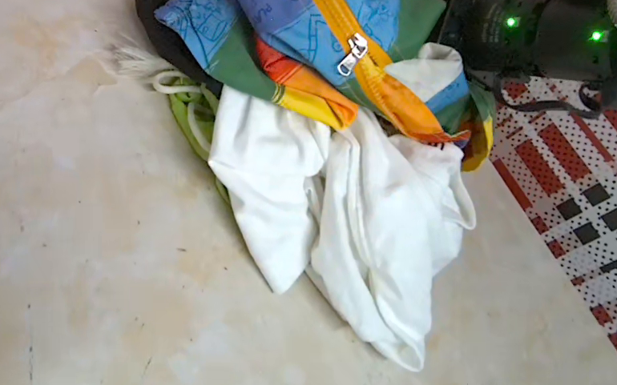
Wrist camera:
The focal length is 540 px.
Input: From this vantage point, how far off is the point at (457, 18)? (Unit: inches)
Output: approx. 17.3 in
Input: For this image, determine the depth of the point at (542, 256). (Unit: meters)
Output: approx. 0.695 m
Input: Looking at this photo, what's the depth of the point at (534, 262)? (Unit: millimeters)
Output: approx. 679 mm
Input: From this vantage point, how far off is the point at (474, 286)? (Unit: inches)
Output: approx. 22.6 in
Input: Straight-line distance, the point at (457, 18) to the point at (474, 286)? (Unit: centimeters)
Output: approx. 24.8 cm
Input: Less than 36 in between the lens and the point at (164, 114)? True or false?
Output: true
